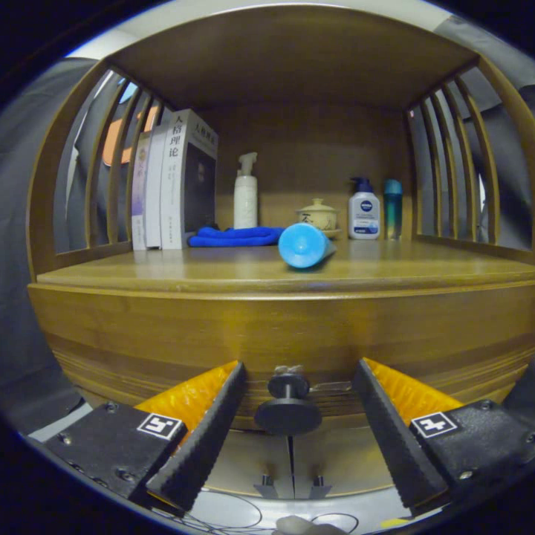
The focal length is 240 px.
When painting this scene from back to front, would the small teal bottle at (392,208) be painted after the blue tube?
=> no
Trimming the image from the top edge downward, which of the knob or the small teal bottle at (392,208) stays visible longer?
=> the knob
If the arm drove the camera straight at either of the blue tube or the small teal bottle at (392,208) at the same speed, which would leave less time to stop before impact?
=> the blue tube
